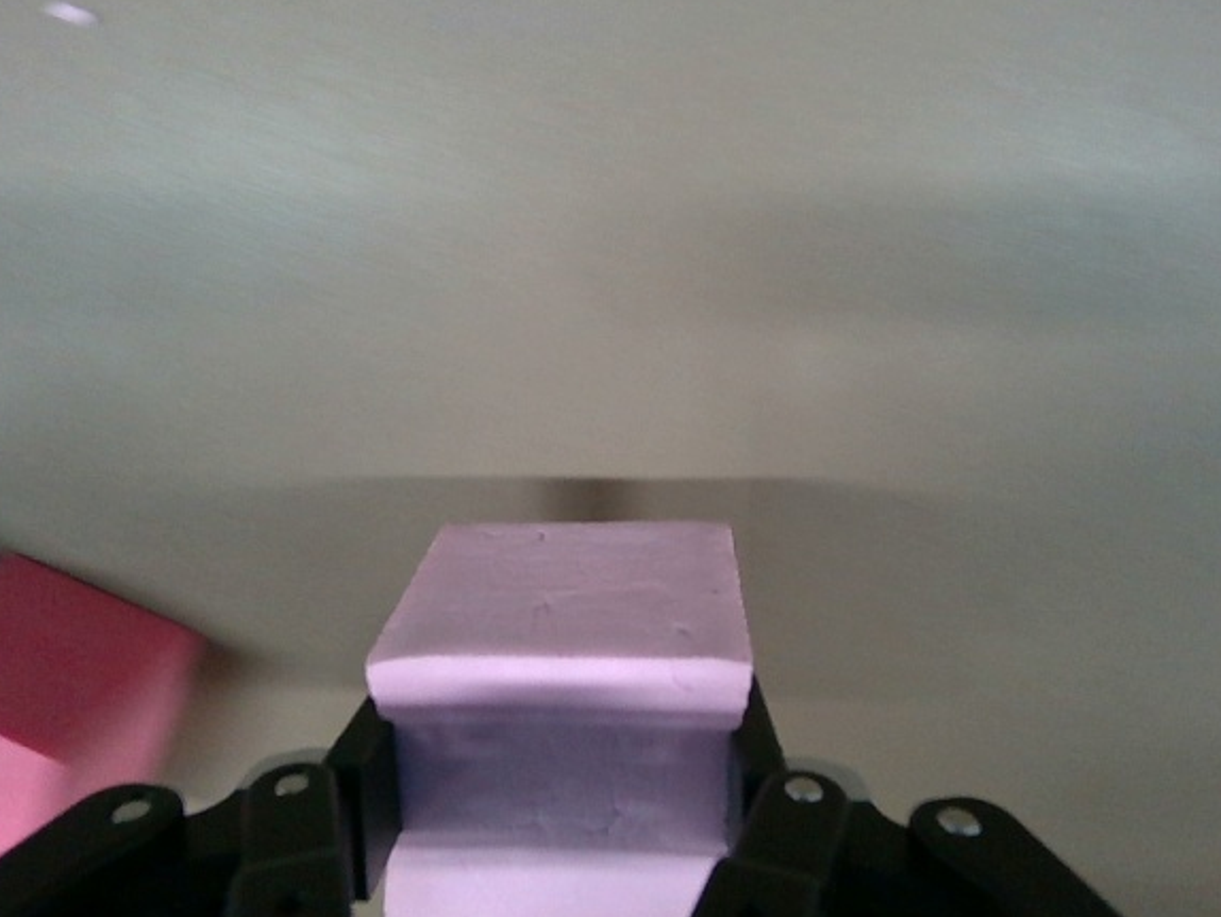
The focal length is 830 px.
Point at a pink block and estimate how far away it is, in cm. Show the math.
Pixel: (560, 669)
Edges: (396, 724), (737, 724)
Apparent size = 737 - 396 = 341 px
Physical size: about 5.5 cm
Depth = focal length * physical size / apparent size = 830 * 5.5 / 341 = 13.4 cm
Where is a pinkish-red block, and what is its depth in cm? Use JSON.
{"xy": [58, 679], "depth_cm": 21.1}
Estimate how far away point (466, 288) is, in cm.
21.8
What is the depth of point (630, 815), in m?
0.14
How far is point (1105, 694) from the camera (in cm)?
24.1
